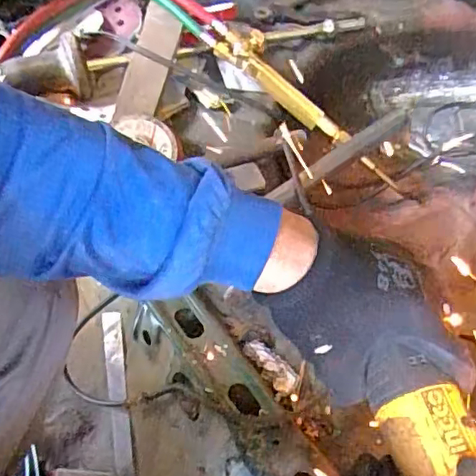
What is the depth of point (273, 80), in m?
0.728
